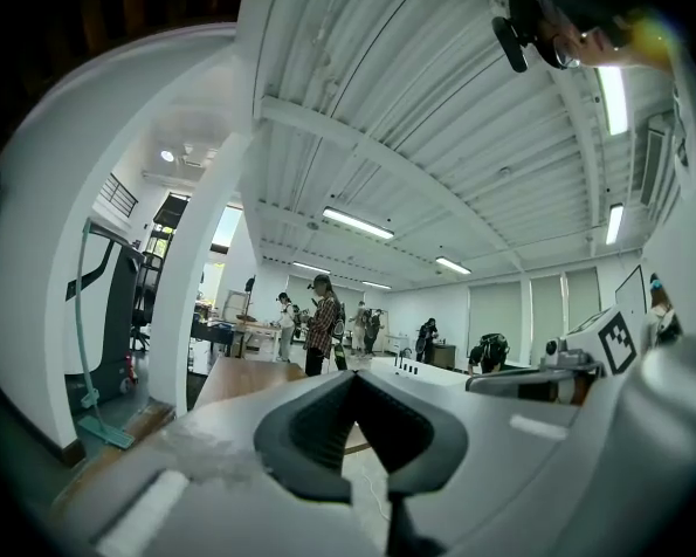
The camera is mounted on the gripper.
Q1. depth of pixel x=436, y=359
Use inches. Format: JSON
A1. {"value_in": 164.1}

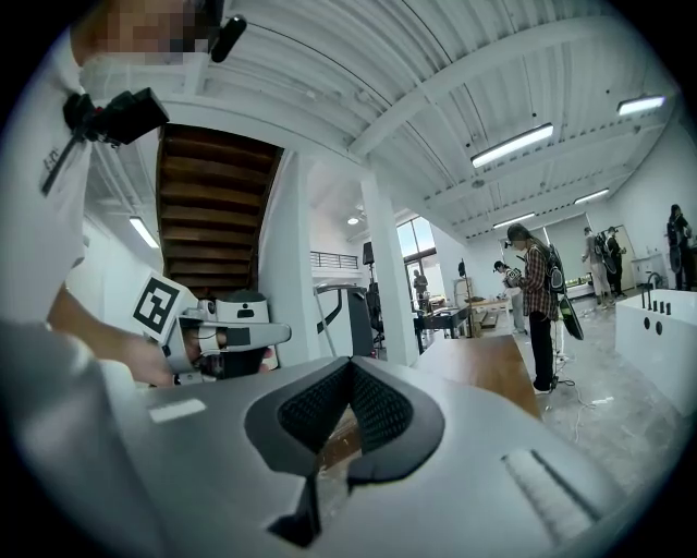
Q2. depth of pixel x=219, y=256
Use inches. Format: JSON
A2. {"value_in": 75.2}

